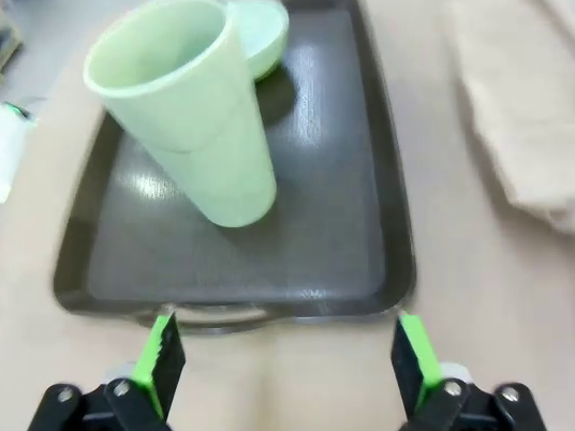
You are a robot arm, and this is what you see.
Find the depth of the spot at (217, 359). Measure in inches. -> 10.1 inches.
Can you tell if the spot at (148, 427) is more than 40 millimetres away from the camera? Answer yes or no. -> Yes.
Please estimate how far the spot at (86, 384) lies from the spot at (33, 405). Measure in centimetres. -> 6.6 centimetres.
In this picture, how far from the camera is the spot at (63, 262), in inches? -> 11.5 inches.
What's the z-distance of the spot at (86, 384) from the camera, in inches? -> 10.3 inches.
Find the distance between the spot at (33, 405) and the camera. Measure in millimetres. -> 256 millimetres.
